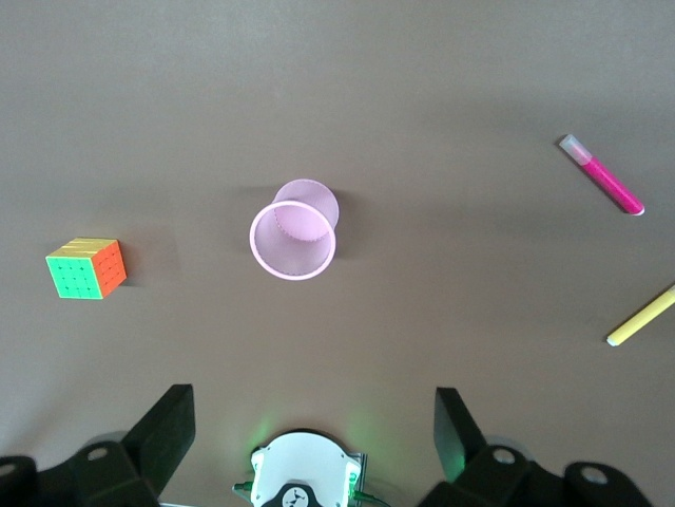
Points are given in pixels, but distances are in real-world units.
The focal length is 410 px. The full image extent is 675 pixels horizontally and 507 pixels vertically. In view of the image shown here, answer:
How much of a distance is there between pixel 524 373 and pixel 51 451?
84.1 centimetres

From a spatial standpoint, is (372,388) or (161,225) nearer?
(161,225)

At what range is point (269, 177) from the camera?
0.494 m

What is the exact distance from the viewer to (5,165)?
0.512m

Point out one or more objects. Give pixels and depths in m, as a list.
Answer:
- pink marker (603,177): 0.456 m
- pink cup (294,230): 0.517 m
- colour cube (87,268): 0.503 m

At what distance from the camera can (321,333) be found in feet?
1.926

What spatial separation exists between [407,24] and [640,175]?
31.3 centimetres

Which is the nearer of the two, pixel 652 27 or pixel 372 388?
pixel 652 27

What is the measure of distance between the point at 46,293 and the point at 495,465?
0.678m

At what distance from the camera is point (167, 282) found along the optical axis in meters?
0.570

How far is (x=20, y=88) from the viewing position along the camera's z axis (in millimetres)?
470

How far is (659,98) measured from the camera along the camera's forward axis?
426mm

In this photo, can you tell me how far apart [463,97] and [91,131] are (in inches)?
17.11

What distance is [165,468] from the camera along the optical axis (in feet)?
0.417

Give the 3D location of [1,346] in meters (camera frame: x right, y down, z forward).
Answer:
(-0.539, 0.141, 0.645)

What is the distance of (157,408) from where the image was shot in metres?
0.129

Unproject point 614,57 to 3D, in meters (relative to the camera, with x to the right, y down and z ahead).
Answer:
(0.279, -0.204, 0.413)
